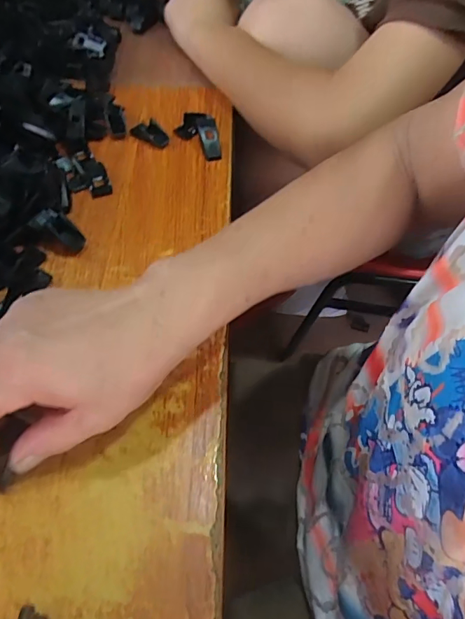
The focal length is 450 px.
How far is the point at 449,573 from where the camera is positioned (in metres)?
0.20

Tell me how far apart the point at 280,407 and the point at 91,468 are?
252 millimetres

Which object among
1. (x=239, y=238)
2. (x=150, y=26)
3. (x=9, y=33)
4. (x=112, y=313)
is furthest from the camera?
(x=150, y=26)

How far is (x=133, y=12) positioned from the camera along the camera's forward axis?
0.60m

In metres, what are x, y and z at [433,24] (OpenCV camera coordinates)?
(0.169, -0.239, 0.378)

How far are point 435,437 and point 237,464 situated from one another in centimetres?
29.3

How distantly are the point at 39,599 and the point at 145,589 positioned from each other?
53 millimetres

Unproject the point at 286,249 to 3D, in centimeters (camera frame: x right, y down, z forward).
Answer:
(3.3, -3.6, 27.3)

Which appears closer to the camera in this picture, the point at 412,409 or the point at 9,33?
the point at 412,409

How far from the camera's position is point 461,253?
21.6cm

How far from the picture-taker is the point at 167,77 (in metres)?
0.51

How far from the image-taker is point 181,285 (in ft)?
0.81

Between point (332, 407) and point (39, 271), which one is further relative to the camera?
point (332, 407)

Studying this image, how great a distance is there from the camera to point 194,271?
0.25m

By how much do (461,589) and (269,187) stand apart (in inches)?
21.81

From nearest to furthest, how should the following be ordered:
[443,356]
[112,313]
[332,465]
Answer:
[443,356] → [112,313] → [332,465]

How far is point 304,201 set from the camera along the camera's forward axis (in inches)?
11.75

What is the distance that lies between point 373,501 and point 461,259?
0.477 feet

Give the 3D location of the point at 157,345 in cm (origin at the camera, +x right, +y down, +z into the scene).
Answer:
(-3.8, 1.9, 23.4)

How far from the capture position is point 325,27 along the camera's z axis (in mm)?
503

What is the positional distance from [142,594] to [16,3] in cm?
61.4

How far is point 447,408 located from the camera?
0.20m

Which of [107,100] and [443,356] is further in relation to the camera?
[107,100]
